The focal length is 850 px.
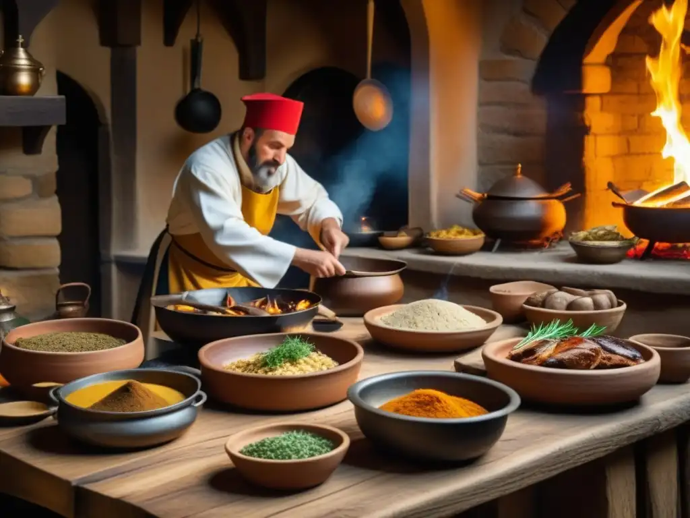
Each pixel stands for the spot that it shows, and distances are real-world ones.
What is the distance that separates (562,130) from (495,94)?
1.45 ft

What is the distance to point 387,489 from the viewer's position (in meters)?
1.44

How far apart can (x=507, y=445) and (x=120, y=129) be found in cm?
407

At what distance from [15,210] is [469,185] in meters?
2.54

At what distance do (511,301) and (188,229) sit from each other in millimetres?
1430

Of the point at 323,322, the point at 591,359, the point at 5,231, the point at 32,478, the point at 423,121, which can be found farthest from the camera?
the point at 423,121

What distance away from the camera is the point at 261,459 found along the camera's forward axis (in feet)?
4.59

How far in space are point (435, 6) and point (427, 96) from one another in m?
0.50

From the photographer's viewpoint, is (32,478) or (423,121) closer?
(32,478)

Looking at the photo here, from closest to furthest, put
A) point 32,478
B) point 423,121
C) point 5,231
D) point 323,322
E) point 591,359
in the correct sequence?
1. point 32,478
2. point 591,359
3. point 323,322
4. point 5,231
5. point 423,121

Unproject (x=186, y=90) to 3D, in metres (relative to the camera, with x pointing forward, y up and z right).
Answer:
(5.38, 1.06, -1.00)

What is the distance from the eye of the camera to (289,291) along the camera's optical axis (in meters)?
2.45

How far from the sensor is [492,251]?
4602 mm

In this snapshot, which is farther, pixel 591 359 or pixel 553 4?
pixel 553 4

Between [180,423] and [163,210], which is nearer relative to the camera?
[180,423]

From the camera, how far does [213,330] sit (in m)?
2.10

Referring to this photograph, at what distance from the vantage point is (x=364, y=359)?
225 centimetres

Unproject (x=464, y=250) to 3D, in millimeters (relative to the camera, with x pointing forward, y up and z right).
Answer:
(4453, 44, 626)

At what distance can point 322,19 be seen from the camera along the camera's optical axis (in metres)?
5.70

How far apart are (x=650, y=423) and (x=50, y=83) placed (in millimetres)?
3466

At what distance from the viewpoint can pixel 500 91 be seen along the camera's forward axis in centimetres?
498

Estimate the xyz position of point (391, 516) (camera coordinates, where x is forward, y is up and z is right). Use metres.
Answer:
(1.34, -0.41, 0.07)

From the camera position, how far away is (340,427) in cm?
174
